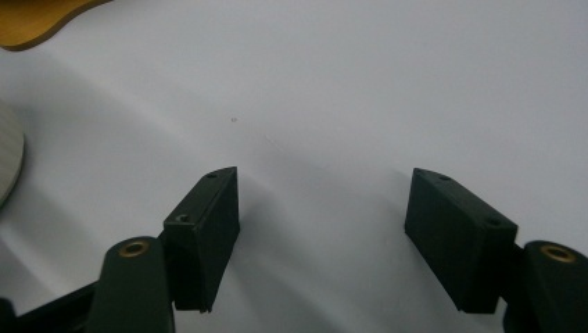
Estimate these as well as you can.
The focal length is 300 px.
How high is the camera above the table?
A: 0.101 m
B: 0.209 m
A
